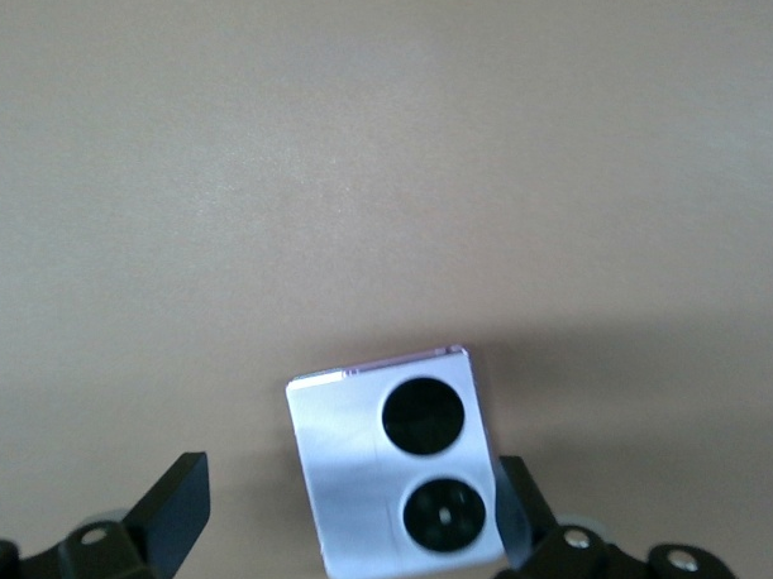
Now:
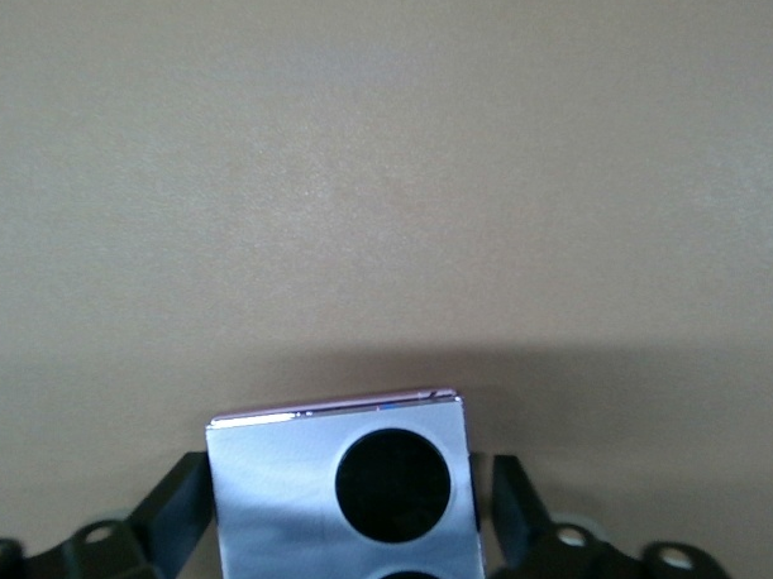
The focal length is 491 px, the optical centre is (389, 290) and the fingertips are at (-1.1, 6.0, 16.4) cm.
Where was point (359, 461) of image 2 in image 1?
[397, 401]
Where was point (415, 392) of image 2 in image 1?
[433, 349]
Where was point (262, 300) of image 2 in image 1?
[313, 293]
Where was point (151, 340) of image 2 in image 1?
[234, 330]
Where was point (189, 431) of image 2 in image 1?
[270, 395]
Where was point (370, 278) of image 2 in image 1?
[393, 270]
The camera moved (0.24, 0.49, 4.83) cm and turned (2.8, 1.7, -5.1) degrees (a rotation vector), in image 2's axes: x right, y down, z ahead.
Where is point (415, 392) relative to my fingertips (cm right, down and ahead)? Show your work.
In image 1: (433, 349)
Lens distortion: small, but the parallax is too slight for a reliable depth
Estimated depth ≈ 14.8 cm
Right of the camera = (x - centre x) * depth / focal length = (415 - 389) * 14.8 / 491 = 0.8 cm
Down from the camera = (y - centre y) * depth / focal length = (392 - 290) * 14.8 / 491 = 3.1 cm
From the fingertips = (right, down, depth) - fingertips = (0.8, 3.1, 14.8) - (-1.1, 6.0, 16.4) = (1.9, -2.9, -1.6) cm
Between the fingers? no
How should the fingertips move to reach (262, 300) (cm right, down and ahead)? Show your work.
In image 1: (313, 293)
Lens distortion: small
Corrected for the turn = (313, 293) rotated by (-2.8, -1.7, 5.1) degrees = (297, 310)
Disparity in x = 297 - 262 = 35 px
Pixels from centre = 297 - 389 = -92 px
Depth = (focal length * move right - pixels from centre * move ahead) / disparity = (491 * 0.24 - (-92) * 4.83) / 35 = (117.84 - (-444.36)) / 35 = 562.2 / 35 = 16.1 cm
Right of the camera = (x - centre x) * depth / focal length = (262 - 389) * 16.1 / 491 = -4.2 cm
Down from the camera = (y - centre y) * depth / focal length = (300 - 290) * 16.1 / 491 = 0.3 cm
From the fingertips = (right, down, depth) - fingertips = (-4.2, 0.3, 16.1) - (-1.1, 6.0, 16.4) = (-3.1, -5.7, -0.3) cm
Between the fingers? no
